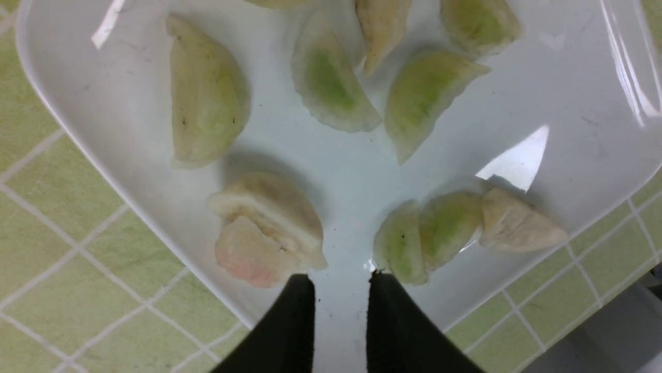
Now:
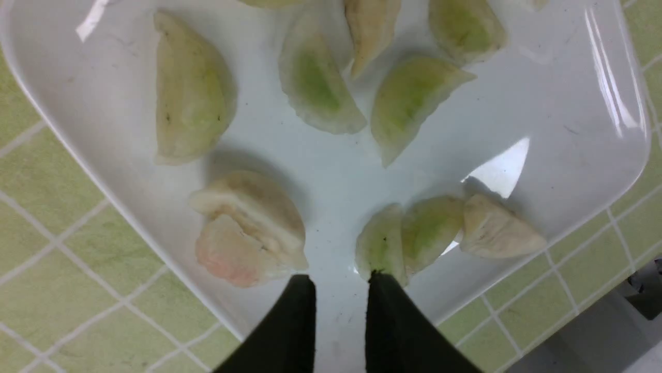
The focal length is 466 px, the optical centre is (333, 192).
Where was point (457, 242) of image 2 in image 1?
[476, 238]
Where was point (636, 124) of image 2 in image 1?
[656, 113]
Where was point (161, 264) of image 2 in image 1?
[182, 266]
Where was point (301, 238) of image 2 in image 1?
[319, 238]
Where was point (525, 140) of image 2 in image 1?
[543, 132]
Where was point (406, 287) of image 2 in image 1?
[425, 284]
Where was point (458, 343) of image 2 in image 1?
[480, 339]
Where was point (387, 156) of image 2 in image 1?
[402, 153]
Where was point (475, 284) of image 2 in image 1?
[495, 279]
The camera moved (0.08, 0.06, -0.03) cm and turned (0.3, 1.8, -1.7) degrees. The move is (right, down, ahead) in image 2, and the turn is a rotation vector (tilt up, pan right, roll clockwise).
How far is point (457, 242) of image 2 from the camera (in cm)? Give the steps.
Same point in image 1: (476, 238)
Lens distortion: small
With the camera's turn undone = (476, 238) rotated by (-0.3, -1.8, 1.7) degrees = (459, 244)
Shift in x = 459 - 457 = 2 px, too small to triangulate
Depth by eye: about 24.5 cm
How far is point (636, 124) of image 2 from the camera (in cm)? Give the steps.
Same point in image 1: (656, 113)
Lens distortion: small
With the camera's turn undone = (656, 113) rotated by (-0.3, -1.8, 1.7) degrees = (637, 126)
Shift in y = 126 - 124 = 2 px, too small to triangulate
Depth by eye: about 24.9 cm
